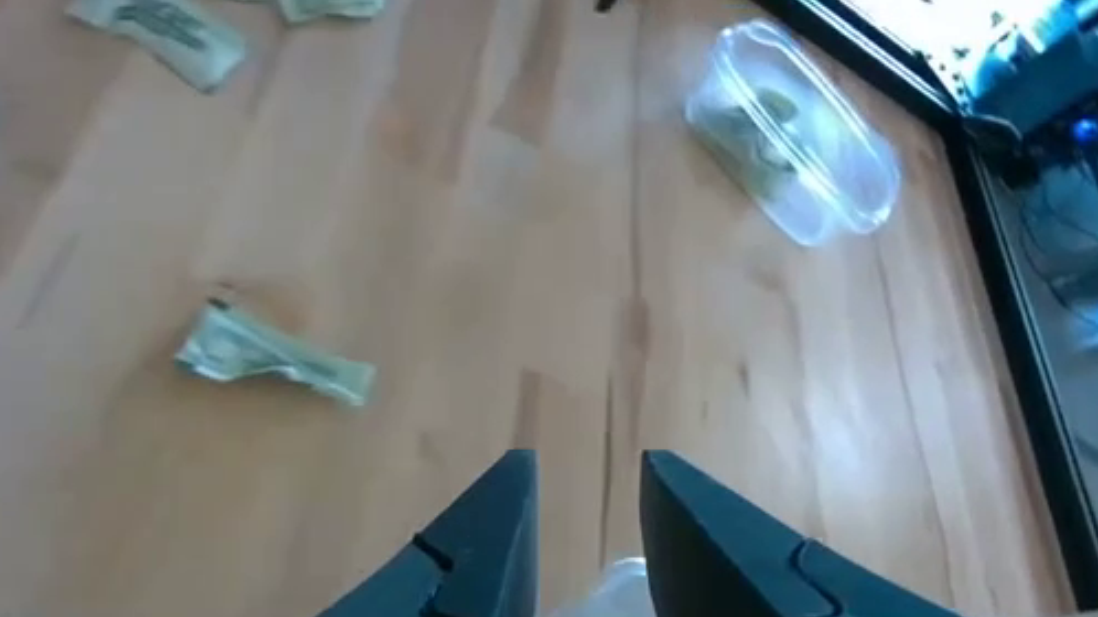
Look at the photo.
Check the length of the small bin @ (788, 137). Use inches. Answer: 5.5 inches
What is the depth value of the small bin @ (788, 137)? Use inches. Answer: 16.5 inches
